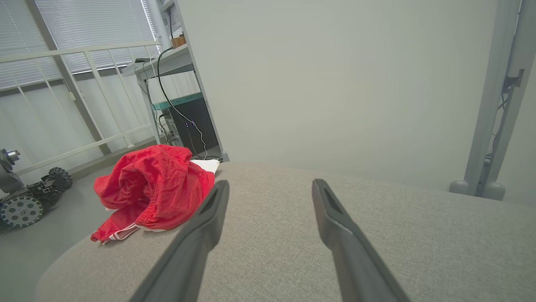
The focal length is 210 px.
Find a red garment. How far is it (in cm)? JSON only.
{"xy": [157, 186], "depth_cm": 32.7}
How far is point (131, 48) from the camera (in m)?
1.902
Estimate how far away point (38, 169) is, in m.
1.630
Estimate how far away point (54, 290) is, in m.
0.276
